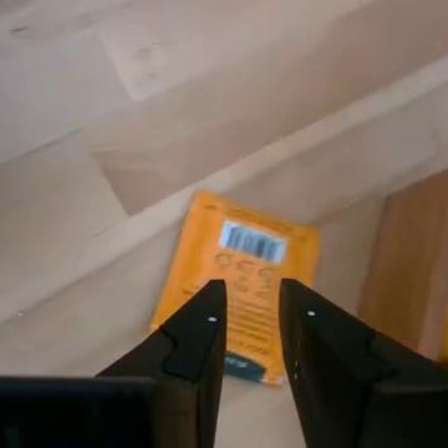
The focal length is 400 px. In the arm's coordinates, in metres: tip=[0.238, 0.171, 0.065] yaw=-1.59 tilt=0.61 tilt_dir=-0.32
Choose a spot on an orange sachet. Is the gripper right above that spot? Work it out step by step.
Orange sachet: at (239, 280)
Spot straight below the gripper: (196, 309)
Error right in the picture ~ 0.019 m
Error up in the picture ~ 0.013 m
Picture right, in the arm's axes = (cos(yaw), sin(yaw)) = (cos(-1.59), sin(-1.59)) = (-0.019, -1.000)
Picture up, in the arm's axes = (-sin(yaw), cos(yaw)) = (1.000, -0.019)
Move = error right * picture right + error up * picture up = 0.019 * (-0.019, -1.000) + 0.013 * (1.000, -0.019) = (0.013, -0.019) m
Target = tip + move = (0.238, 0.171) + (0.013, -0.019) = (0.251, 0.152) m
Length of the move = sqrt(0.013**2 + (-0.019)**2) = 0.023 m
Lined up (within 0.02 m)? 0.023 >= 0.02, so no
